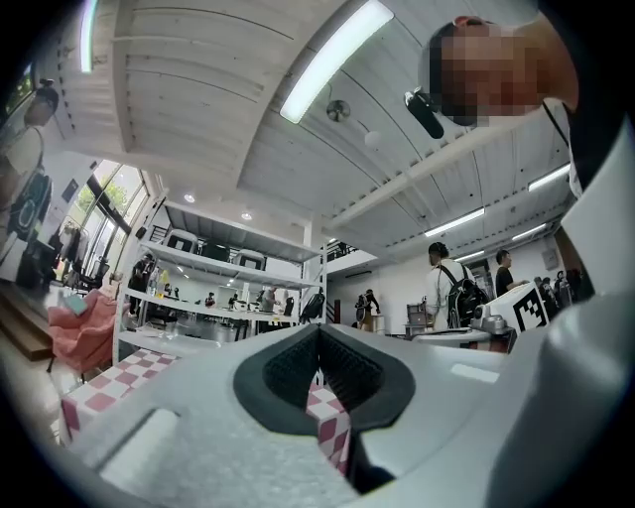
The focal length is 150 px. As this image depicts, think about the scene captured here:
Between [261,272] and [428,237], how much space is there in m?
3.970

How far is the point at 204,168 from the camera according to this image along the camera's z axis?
1853 millimetres

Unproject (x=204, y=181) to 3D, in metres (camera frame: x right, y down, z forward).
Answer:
(-1.710, -1.090, 1.849)

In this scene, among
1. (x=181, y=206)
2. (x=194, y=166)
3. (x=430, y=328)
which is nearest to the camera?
(x=181, y=206)

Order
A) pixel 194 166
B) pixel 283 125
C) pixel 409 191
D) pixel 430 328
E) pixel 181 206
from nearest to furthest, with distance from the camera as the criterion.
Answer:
pixel 181 206 < pixel 283 125 < pixel 194 166 < pixel 409 191 < pixel 430 328

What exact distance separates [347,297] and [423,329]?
3.123 m

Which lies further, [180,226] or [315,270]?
[315,270]

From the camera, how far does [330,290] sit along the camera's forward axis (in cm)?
682.7

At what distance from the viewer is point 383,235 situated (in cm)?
367.0

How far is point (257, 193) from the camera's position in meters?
2.332

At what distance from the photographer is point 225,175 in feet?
6.697

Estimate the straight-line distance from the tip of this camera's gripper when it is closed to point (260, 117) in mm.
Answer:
1883

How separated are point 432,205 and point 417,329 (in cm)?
364.4

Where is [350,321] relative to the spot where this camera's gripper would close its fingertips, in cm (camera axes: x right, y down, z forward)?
(136.6, 277.2, 551.3)

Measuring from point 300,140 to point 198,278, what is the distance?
729.7 centimetres

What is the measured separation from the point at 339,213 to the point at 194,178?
8.705 ft

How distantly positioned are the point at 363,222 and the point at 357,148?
1773 millimetres

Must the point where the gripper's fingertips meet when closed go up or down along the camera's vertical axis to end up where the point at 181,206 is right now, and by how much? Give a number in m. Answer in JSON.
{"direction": "up", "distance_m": 0.498}

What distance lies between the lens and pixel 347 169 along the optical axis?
2.006 meters

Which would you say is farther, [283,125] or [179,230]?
[283,125]

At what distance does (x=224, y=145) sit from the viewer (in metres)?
1.587

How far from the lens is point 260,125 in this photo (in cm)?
140.5

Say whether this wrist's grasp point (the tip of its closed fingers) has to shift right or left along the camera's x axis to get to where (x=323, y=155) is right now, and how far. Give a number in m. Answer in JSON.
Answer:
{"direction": "right", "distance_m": 0.091}

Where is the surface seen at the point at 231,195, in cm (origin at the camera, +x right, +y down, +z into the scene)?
(-138.7, -91.9, 216.9)

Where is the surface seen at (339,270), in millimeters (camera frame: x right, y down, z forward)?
(949, 751, 6035)

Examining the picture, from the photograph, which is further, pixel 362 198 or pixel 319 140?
pixel 362 198

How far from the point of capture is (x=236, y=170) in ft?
5.802
